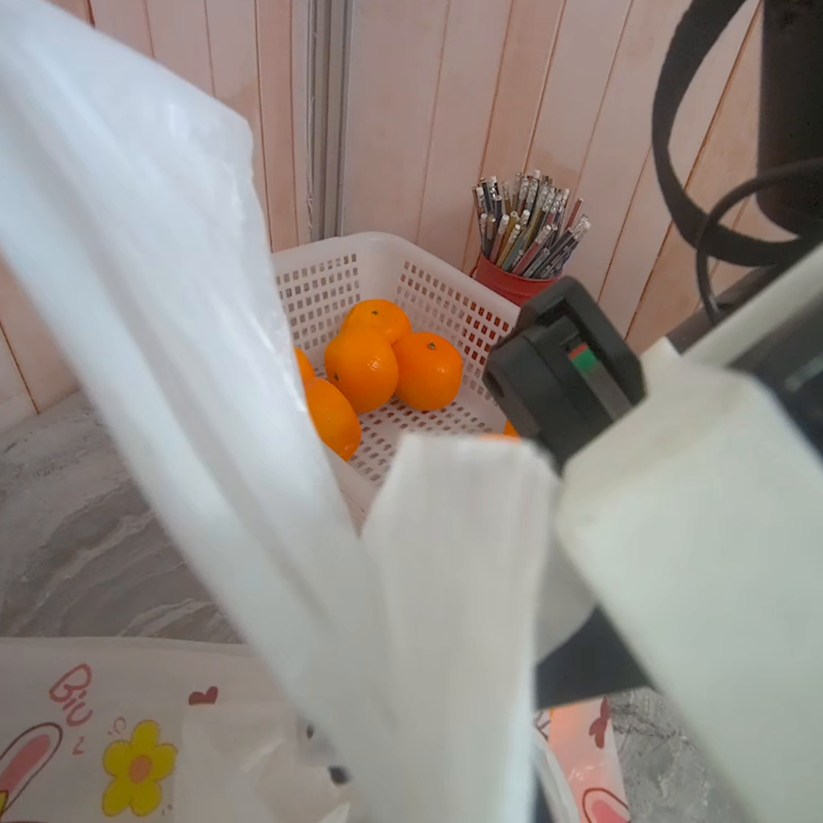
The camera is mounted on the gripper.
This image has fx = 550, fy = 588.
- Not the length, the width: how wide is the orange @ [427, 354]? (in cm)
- 6 centimeters
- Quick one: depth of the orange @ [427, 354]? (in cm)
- 52 centimeters
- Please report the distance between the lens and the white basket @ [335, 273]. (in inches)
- 22 inches
